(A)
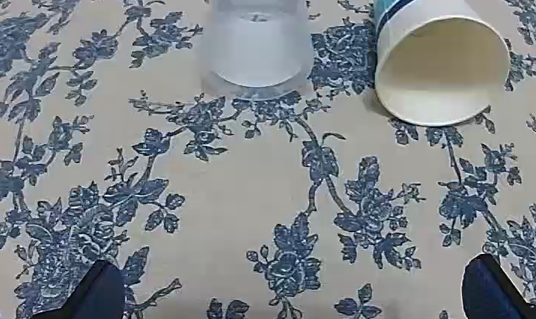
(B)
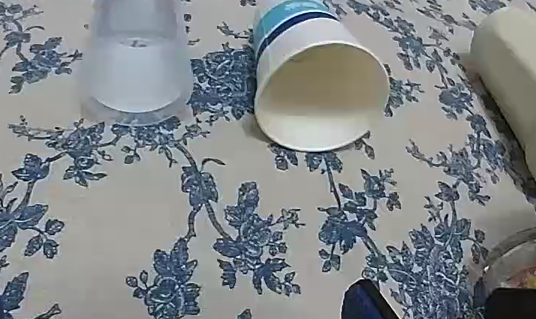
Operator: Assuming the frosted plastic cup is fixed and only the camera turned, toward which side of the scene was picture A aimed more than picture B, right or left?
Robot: Left
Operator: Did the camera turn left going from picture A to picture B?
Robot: No
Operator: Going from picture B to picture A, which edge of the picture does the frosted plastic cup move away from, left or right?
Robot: Left
